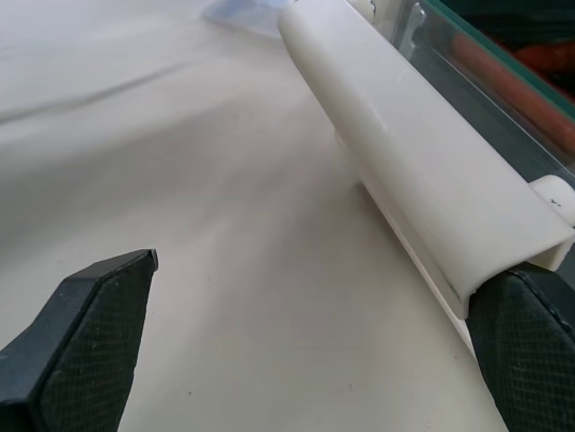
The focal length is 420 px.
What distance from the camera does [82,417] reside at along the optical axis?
0.064m

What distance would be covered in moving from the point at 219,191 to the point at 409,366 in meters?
0.134

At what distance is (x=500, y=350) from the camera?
0.250 ft

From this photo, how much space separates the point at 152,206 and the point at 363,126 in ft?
0.515

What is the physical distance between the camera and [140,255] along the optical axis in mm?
93

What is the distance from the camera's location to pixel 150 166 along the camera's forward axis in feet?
0.819

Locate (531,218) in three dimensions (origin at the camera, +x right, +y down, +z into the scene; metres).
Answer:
(0.046, 0.001, 0.079)

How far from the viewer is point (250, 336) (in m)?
0.182

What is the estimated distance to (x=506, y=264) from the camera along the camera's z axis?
0.077 meters

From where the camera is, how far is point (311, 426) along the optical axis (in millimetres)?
159

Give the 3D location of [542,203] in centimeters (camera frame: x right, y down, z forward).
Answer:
(4.9, -0.2, 8.0)

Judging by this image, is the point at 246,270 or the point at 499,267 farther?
the point at 246,270

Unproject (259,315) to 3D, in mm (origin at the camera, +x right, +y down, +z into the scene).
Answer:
(-13, 45, 189)

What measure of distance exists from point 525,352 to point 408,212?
0.034 m

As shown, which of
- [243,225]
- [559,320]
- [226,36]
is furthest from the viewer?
[226,36]

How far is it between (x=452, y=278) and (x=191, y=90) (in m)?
0.265

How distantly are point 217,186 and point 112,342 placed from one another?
17.2 cm

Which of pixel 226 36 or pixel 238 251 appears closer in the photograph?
pixel 238 251

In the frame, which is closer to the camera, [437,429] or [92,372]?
[92,372]

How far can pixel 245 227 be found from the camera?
0.732 feet

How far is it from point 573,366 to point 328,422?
0.390 ft

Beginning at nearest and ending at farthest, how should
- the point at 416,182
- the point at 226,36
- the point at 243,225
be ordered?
1. the point at 416,182
2. the point at 243,225
3. the point at 226,36

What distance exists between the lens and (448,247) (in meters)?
0.082
